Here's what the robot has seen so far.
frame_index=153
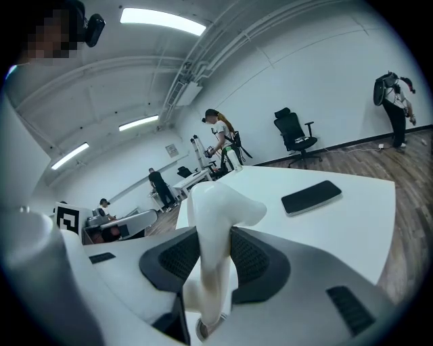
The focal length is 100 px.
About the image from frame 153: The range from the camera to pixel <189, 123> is 3.82 m.
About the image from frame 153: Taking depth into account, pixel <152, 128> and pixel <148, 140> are 0.52 m apart.
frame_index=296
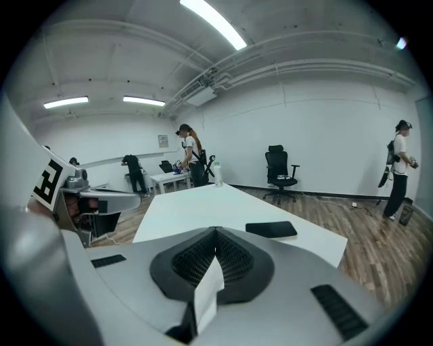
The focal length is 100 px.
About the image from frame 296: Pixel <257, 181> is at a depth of 2.72 m.
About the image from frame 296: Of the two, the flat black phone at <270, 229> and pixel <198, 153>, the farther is pixel <198, 153>.
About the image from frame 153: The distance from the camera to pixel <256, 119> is 2.27 m.
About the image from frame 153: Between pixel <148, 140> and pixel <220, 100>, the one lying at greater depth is pixel <148, 140>.
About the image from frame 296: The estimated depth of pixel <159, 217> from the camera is 0.45 m.
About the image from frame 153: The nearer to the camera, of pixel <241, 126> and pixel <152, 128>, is pixel <241, 126>.
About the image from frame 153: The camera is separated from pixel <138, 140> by 3.37 m.
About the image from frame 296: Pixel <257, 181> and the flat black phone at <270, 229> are 2.61 m apart.
